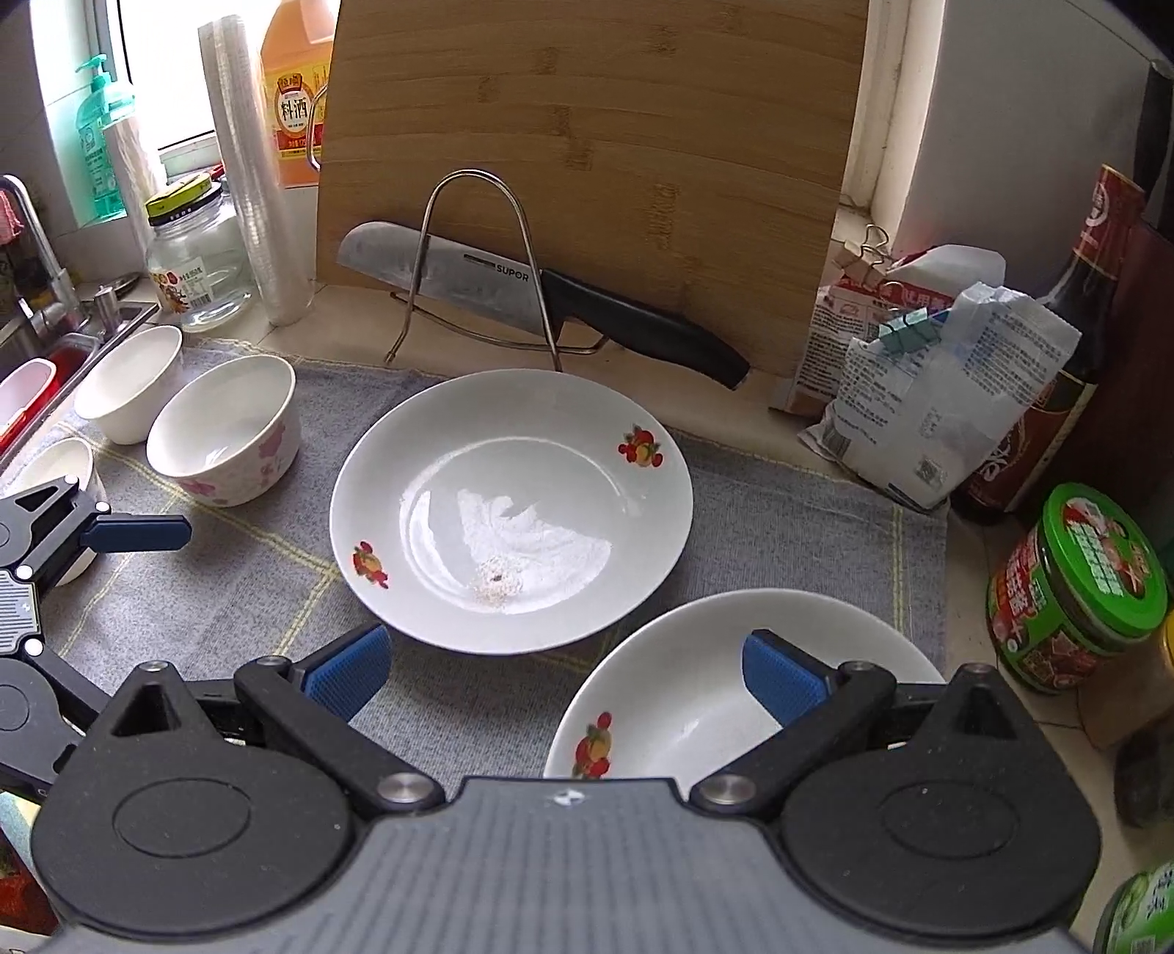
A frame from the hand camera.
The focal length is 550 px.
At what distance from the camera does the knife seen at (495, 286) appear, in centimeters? 32.0 cm
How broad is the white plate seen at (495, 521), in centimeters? 18.0 cm
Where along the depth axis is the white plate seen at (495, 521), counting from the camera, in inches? 11.4 in
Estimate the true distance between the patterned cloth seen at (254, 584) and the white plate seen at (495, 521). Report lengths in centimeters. 14.2 cm
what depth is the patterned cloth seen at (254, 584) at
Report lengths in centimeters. 26.5 cm
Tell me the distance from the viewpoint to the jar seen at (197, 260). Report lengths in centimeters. 39.1 cm
